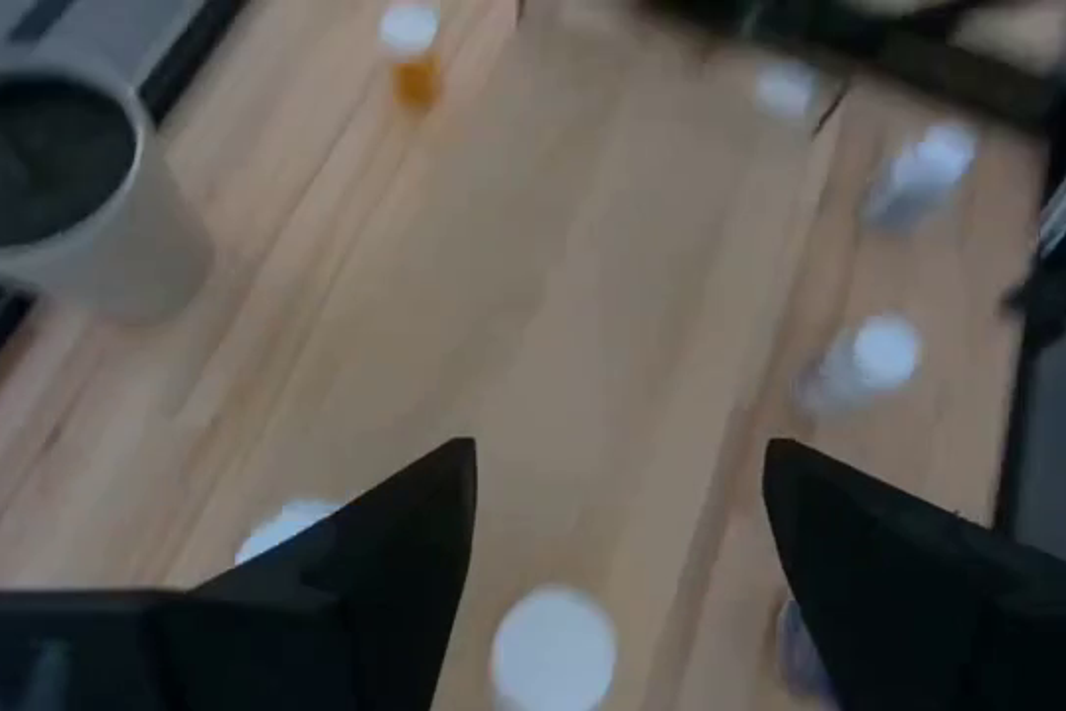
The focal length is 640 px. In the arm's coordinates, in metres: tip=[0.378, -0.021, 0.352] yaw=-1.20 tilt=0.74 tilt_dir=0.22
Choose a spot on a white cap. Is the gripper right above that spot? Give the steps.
White cap: pixel (555, 632)
Spot straight below the gripper: (535, 563)
Gap right in the image ≈ 0.003 m
Gap up in the image ≈ -0.029 m
Image right, in the arm's axes = (cos(yaw), sin(yaw)) = (cos(-1.20), sin(-1.20)) = (0.362, -0.932)
Image up, in the arm's axes = (-sin(yaw), cos(yaw)) = (0.932, 0.362)
Move = gap right × image right + gap up × image up = 0.003 × (0.362, -0.932) + (-0.029) × (0.932, 0.362) = (-0.026, -0.013) m
Target = tip + move = (0.378, -0.021) + (-0.026, -0.013) = (0.352, -0.034) m
Distance to move = √((-0.026)² + (-0.013)²) = 0.029 m
Lined up (within 0.02 m)? 0.029 ≥ 0.02, so no
